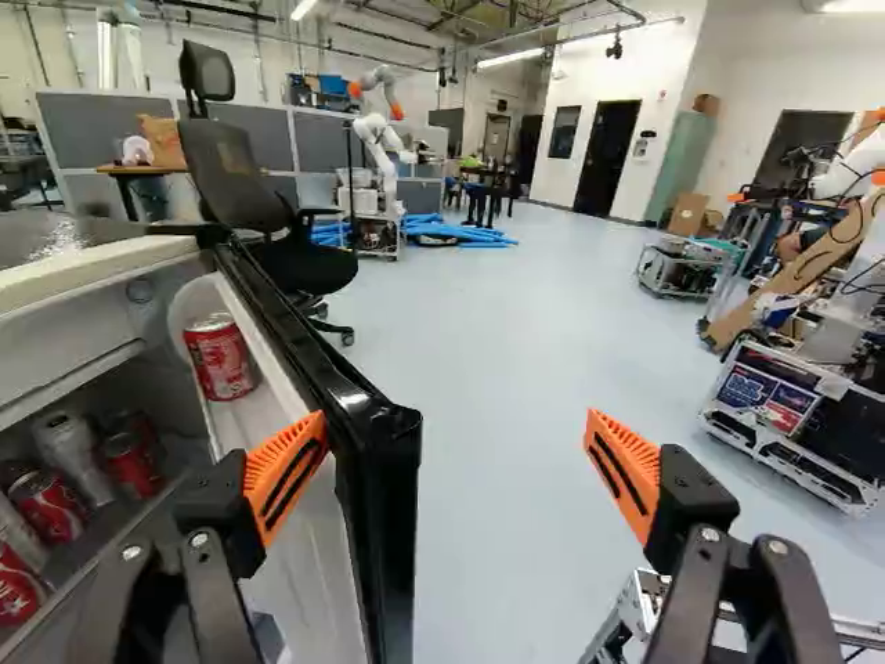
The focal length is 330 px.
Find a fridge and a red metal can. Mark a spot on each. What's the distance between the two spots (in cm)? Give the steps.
Fridge: pixel (100, 277), depth ≈ 33.5 cm
Red metal can: pixel (130, 466), depth ≈ 49.1 cm
Gap in the image plane ≈ 28.3 cm
Depth gap = 49.1 − 33.5 = 15.6 cm
Straight-line distance = √(gap in the image plane² + depth gap²) = √(28.3² + 15.6²) = 32.3 cm
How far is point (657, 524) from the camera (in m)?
0.116
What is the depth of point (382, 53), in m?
6.846
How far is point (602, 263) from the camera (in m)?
3.772
